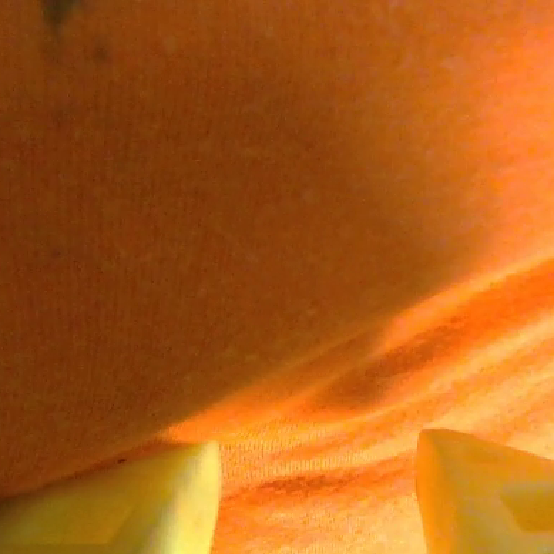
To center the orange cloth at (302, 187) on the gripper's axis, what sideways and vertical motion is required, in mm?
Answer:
The gripper should go 2 mm to the left and 46 mm up.
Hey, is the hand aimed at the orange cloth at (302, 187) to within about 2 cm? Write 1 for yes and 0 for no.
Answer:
0
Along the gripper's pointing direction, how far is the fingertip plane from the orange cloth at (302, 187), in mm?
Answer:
The orange cloth at (302, 187): 5 mm.
